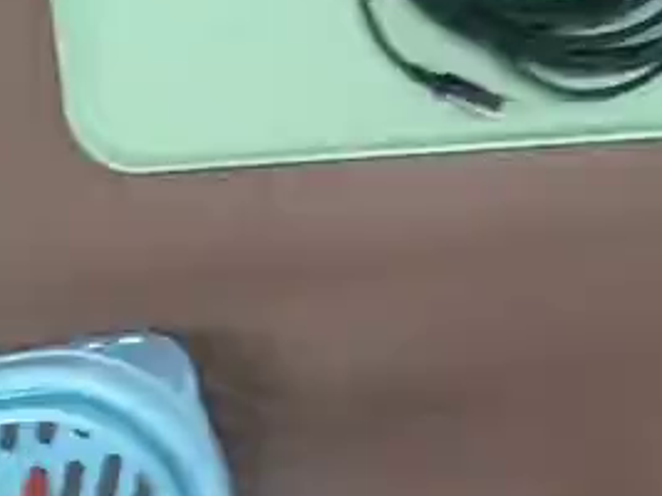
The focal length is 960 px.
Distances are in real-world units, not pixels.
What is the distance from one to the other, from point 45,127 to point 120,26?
0.064 metres

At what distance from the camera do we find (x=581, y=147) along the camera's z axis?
0.495 metres

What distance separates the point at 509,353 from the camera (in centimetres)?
51.4

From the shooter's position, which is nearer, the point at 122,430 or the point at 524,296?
the point at 122,430

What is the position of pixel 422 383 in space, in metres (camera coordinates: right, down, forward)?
(0.049, 0.074, 0.517)

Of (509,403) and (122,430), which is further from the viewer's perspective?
(509,403)

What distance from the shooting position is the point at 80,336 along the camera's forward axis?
1.681 ft

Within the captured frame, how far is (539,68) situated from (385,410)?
195 mm

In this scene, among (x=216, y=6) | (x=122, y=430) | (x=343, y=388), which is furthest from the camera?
(x=343, y=388)

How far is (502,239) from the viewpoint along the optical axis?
19.80 inches

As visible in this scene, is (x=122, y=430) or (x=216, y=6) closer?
(x=122, y=430)

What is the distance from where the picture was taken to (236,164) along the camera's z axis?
0.494 m

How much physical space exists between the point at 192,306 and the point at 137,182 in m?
0.071

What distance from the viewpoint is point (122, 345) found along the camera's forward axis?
464 millimetres

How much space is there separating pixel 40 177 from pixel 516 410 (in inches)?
11.07

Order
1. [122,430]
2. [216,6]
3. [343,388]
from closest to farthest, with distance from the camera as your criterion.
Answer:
1. [122,430]
2. [216,6]
3. [343,388]

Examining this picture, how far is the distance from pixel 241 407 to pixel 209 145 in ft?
0.467

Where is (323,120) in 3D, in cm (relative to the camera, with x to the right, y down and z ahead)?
(-0.4, -6.4, 49.1)

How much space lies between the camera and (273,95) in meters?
0.490

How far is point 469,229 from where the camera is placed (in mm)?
502

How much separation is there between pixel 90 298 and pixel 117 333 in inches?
0.92

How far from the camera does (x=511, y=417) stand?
520 millimetres

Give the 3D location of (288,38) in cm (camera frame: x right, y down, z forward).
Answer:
(-2.1, -10.3, 48.5)
